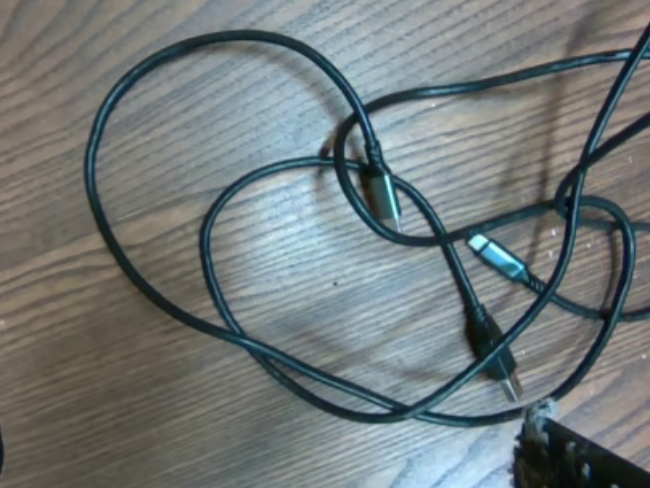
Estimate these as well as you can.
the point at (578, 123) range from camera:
27.3 centimetres
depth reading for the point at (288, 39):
23.4 centimetres
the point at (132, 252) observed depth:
24.1 centimetres
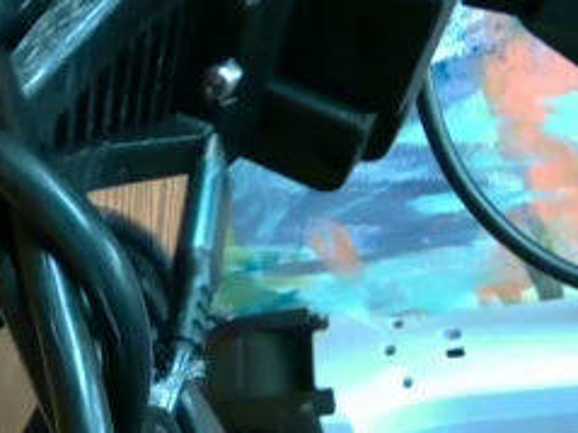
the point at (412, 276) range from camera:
121.4 centimetres
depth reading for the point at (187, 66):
14.2 centimetres
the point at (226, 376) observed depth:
41.0 centimetres
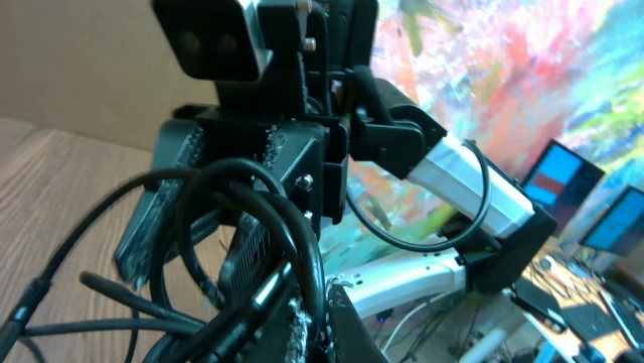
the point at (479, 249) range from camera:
39.0 centimetres
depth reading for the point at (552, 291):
137.6 centimetres
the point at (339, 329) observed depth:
6.5 centimetres
